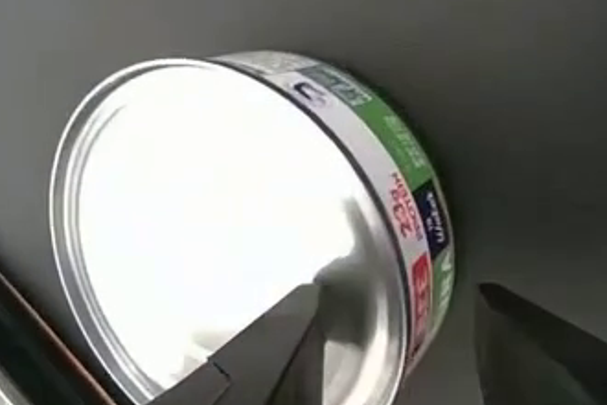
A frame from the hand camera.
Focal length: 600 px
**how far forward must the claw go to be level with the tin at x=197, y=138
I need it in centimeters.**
1.3 cm

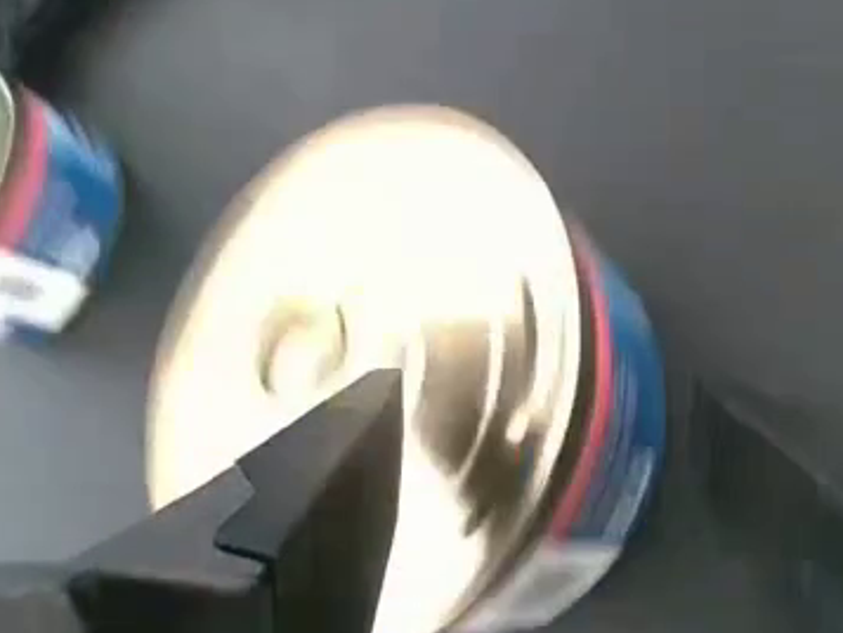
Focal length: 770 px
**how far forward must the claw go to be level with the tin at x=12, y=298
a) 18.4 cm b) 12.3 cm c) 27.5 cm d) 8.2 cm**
b

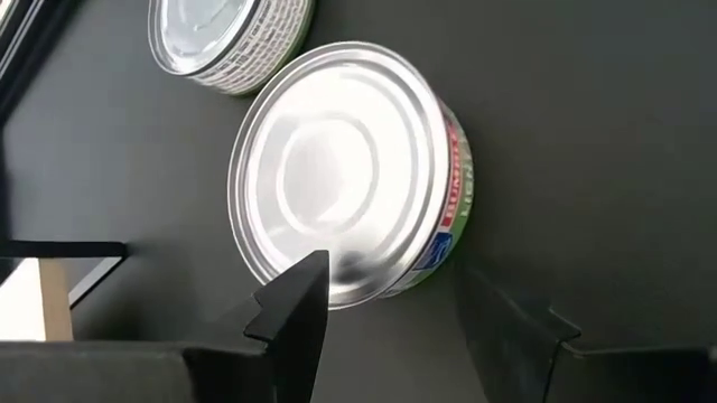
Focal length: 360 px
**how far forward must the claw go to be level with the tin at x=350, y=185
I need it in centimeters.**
0.9 cm

